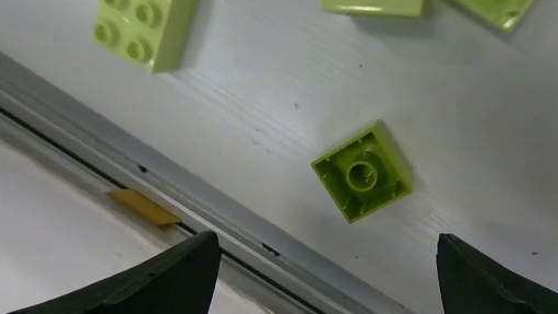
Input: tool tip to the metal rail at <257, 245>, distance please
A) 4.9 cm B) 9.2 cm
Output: B
